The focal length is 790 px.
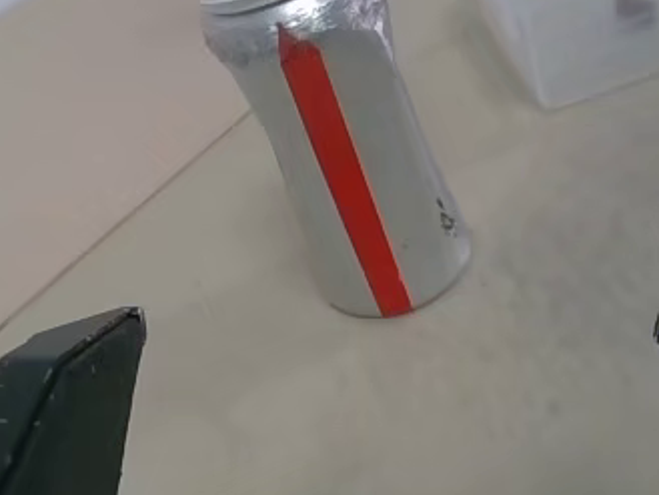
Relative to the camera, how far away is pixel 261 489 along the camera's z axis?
7.96 inches

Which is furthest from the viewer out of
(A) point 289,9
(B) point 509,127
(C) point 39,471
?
(B) point 509,127

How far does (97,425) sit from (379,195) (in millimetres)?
144

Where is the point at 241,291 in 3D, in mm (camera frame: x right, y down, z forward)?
(-30, 15, 266)

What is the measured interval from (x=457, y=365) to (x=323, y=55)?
0.289 ft

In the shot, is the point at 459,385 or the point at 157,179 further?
the point at 157,179

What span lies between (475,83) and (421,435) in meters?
0.167

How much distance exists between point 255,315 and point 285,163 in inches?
2.37

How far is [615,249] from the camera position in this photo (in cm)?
22.6

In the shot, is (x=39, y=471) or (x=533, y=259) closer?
(x=39, y=471)

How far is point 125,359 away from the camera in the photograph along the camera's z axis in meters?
0.095

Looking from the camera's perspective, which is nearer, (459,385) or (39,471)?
(39,471)

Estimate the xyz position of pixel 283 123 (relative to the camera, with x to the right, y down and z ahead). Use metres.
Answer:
(-0.012, -0.032, 0.205)

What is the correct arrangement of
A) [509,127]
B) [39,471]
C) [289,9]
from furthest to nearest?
[509,127] > [289,9] > [39,471]

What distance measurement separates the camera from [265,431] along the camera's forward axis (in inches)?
8.54

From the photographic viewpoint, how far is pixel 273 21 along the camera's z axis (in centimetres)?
18.8

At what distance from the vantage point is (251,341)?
0.807ft

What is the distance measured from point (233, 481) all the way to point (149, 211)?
0.149 metres

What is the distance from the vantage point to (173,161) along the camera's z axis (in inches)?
13.85

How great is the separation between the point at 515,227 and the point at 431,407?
7.1cm

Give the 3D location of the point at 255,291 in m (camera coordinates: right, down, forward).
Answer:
(-0.025, 0.015, 0.264)

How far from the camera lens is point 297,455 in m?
0.207

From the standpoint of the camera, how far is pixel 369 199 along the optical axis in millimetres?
217
